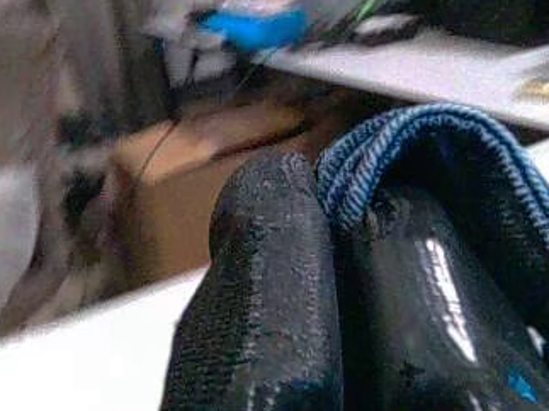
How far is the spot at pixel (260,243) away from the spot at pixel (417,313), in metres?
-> 0.016 m.
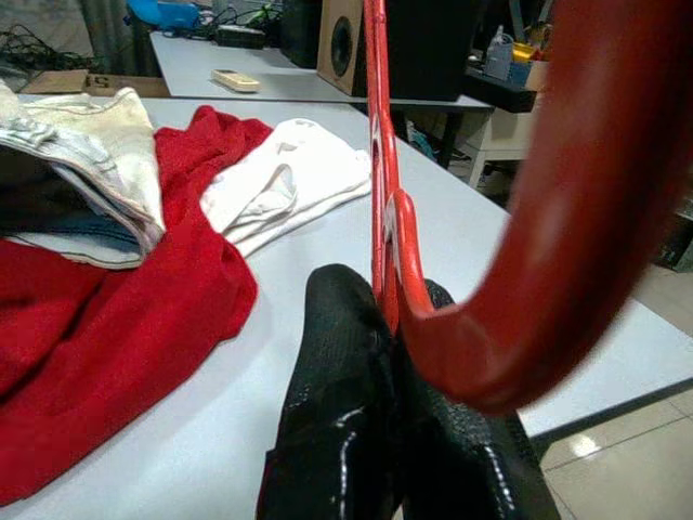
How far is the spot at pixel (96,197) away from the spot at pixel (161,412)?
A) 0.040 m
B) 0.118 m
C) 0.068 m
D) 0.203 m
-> B
